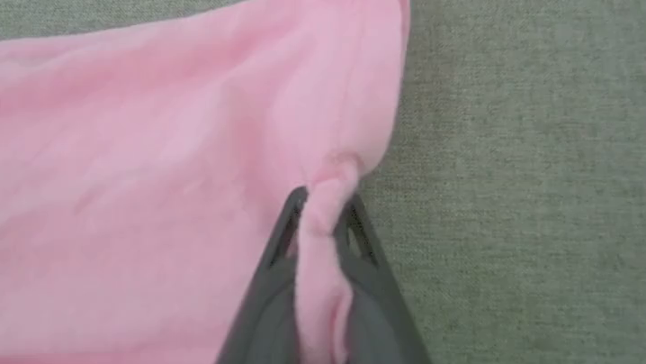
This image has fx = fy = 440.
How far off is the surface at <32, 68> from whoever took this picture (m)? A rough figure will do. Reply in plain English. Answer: The surface at <32, 68> appears at a camera distance of 0.14 m.
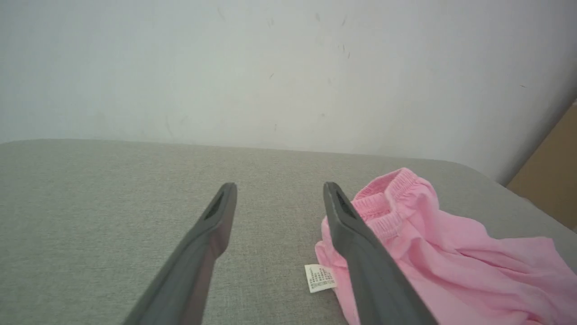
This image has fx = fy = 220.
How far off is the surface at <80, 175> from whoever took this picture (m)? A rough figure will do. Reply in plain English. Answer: The surface at <80, 175> appears at a camera distance of 0.28 m.
